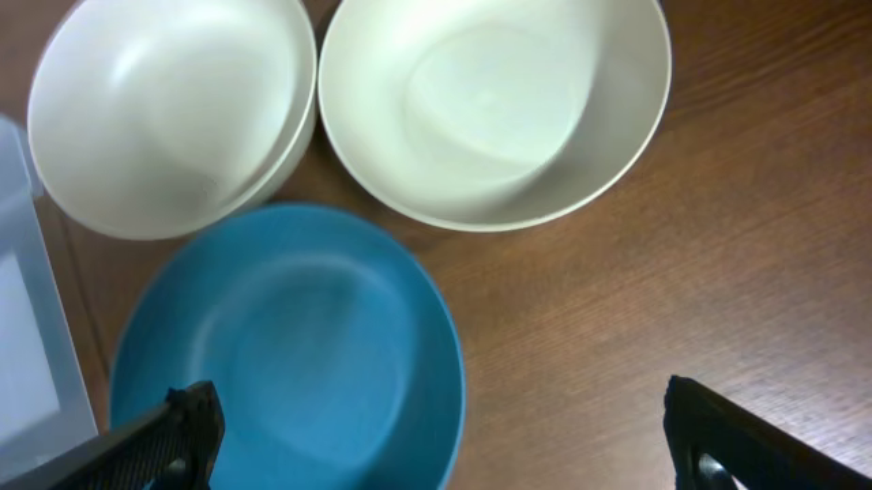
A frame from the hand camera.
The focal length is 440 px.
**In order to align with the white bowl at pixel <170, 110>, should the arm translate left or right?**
Left

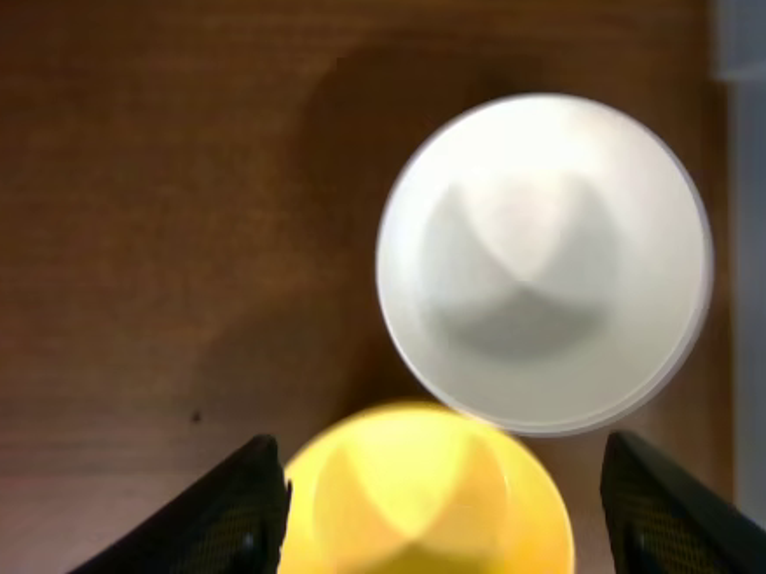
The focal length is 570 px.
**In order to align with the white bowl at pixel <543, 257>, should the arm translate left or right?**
Right

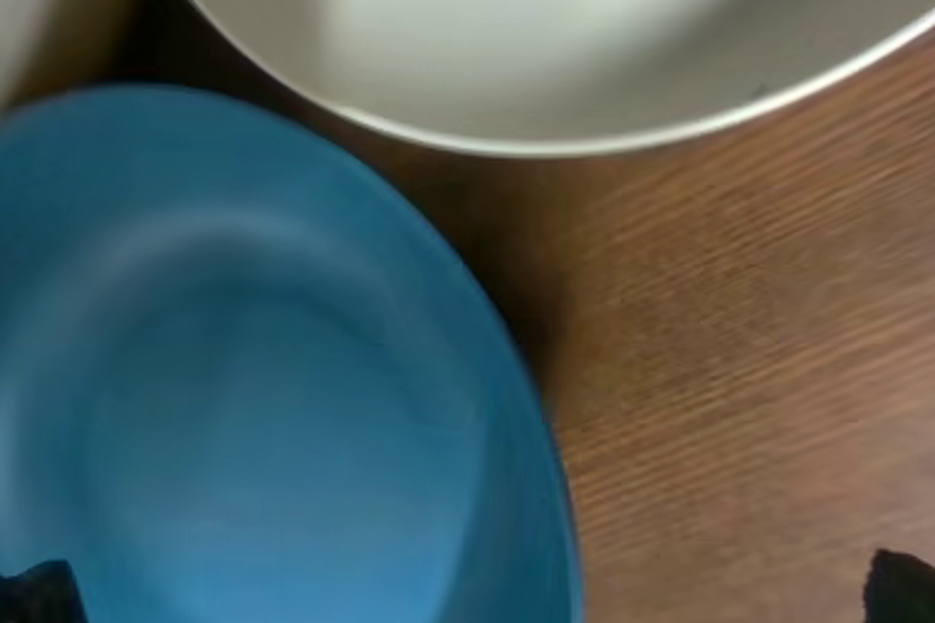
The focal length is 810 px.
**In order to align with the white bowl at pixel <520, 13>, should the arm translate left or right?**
Right

